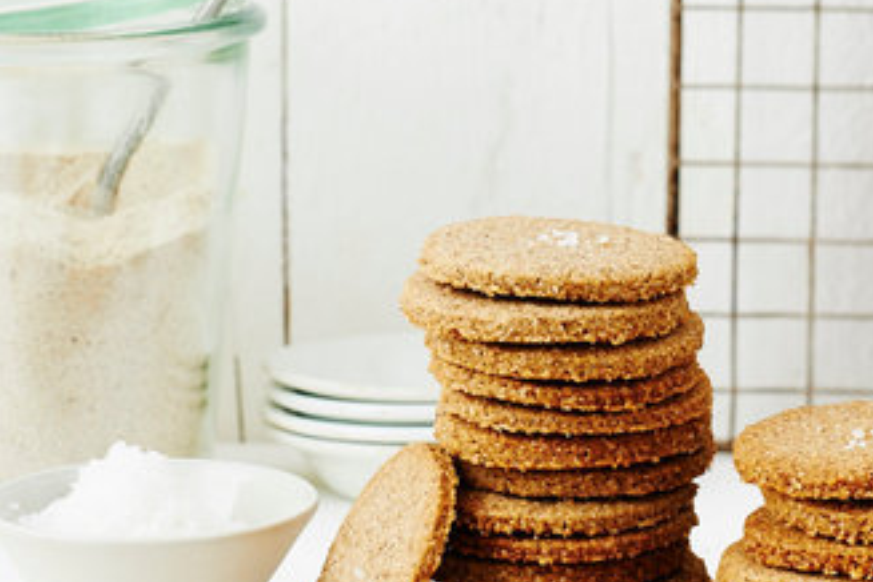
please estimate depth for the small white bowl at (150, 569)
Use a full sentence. In this image, the depth of the small white bowl at (150, 569) is roughly 79.6 cm.
